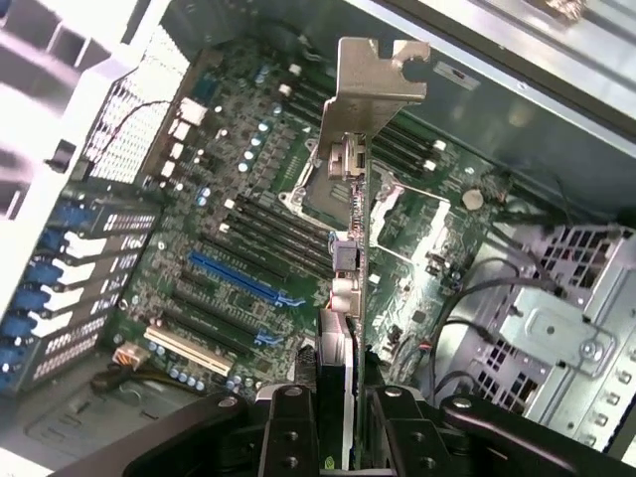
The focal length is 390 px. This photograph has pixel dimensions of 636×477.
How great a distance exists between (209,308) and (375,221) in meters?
0.18

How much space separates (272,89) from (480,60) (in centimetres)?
20.1

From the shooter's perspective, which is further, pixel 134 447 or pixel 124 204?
pixel 124 204

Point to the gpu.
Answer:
(343, 268)

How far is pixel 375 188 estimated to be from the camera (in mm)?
367

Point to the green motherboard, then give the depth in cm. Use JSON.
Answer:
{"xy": [249, 148], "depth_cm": 36.5}

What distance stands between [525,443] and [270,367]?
0.32 m

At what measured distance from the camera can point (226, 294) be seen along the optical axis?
373mm

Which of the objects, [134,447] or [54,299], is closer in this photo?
[134,447]

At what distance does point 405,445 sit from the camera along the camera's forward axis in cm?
7.9

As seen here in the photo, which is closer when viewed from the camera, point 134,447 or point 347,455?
point 134,447

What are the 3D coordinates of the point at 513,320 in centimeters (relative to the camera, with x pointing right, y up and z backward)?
(15.0, -5.9, -29.8)

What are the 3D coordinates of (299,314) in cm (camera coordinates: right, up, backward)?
(-1.7, -6.8, -37.5)

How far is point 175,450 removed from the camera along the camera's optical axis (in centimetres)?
8.2

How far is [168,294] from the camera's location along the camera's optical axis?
373mm

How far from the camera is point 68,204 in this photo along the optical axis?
0.25 m

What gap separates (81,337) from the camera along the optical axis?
1.075 ft

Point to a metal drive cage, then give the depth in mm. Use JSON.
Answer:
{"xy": [556, 338], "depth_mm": 299}

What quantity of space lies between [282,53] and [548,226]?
0.31 meters

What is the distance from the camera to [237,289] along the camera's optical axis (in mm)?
373
